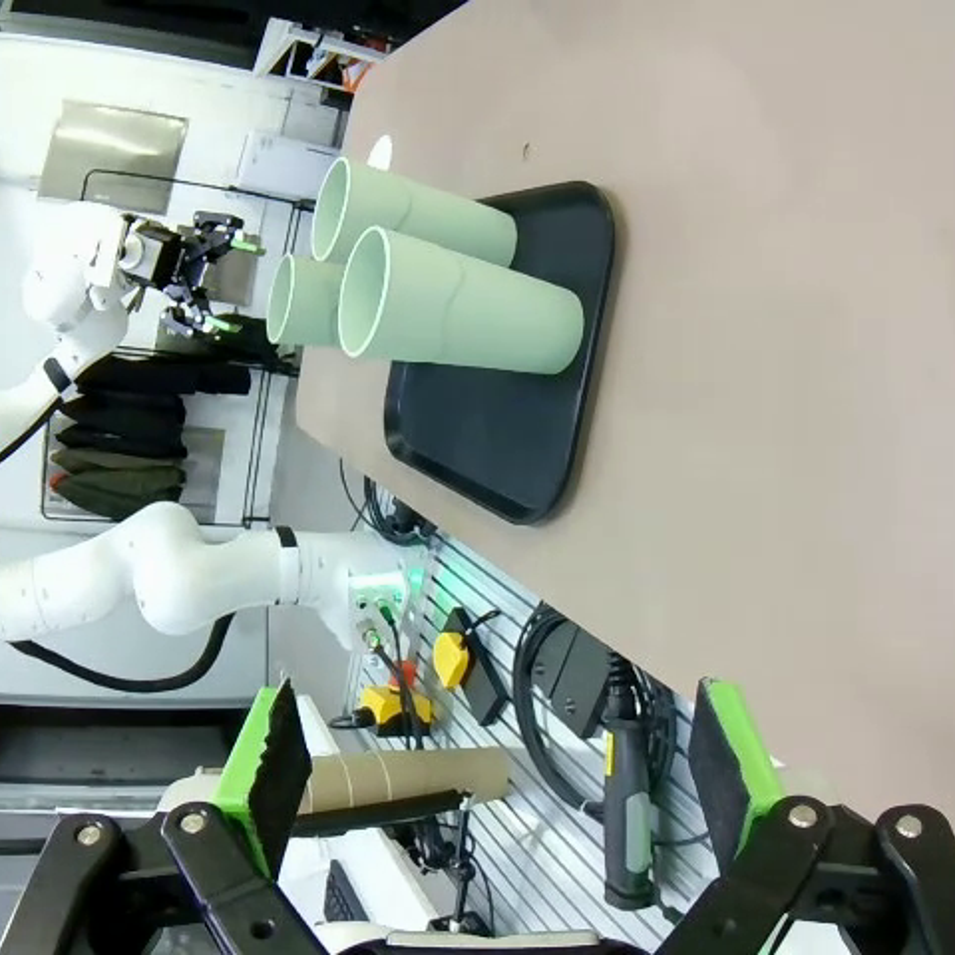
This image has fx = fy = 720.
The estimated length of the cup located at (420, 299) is 17.3 cm.
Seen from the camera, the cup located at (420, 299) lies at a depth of 43.2 cm.
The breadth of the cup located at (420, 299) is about 7.3 cm.
